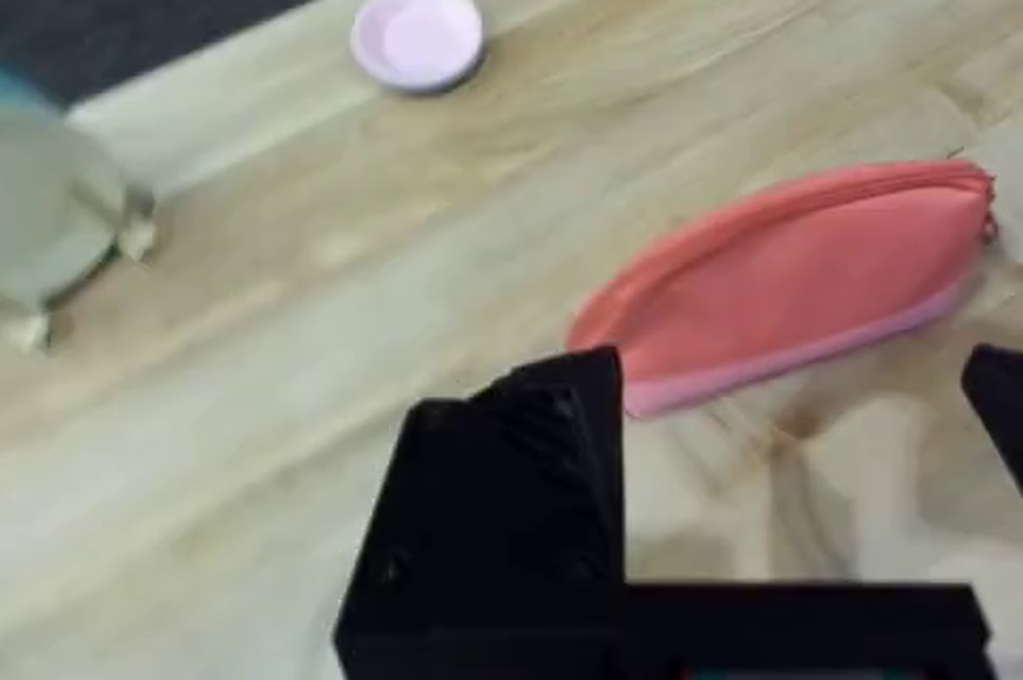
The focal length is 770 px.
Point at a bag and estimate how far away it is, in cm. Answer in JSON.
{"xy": [821, 265], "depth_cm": 37.2}
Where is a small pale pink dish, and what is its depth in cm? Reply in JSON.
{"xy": [417, 26], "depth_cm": 48.7}
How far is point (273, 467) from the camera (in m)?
0.397
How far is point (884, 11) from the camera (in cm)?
52.1
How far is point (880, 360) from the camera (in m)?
0.434
